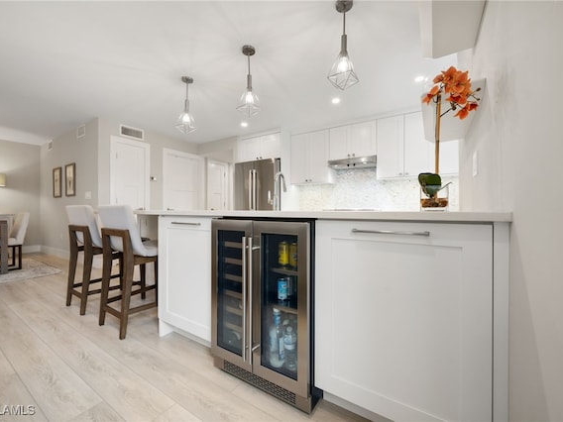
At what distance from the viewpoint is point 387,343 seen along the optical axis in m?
0.96

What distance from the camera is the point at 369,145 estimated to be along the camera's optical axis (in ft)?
12.5

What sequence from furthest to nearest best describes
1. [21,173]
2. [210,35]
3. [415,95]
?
[21,173] → [415,95] → [210,35]

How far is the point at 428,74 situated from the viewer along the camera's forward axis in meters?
2.73

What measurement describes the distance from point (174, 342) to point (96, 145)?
12.3 feet

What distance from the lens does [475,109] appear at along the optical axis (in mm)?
1137

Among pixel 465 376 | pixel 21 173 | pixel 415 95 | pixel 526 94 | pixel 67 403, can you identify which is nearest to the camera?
pixel 526 94

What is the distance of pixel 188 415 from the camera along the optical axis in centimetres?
113

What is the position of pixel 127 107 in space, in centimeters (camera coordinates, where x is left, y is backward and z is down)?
(226, -370, -152)

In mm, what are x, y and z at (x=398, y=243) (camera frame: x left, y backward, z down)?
(-436, -931, 120)

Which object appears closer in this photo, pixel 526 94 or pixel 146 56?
pixel 526 94

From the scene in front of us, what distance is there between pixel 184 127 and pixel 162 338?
220 centimetres

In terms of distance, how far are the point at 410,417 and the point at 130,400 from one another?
4.09ft

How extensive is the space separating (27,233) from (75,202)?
219 centimetres

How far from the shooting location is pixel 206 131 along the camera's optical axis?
481 centimetres

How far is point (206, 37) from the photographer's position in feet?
7.18

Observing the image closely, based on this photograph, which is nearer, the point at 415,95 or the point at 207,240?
the point at 207,240

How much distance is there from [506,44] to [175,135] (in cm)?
521

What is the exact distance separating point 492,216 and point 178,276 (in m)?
1.64

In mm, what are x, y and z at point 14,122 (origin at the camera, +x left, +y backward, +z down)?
(4591, -4359, -1524)

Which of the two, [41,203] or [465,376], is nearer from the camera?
[465,376]

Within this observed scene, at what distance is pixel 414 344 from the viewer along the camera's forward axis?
91 centimetres

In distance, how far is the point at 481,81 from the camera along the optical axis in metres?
1.09
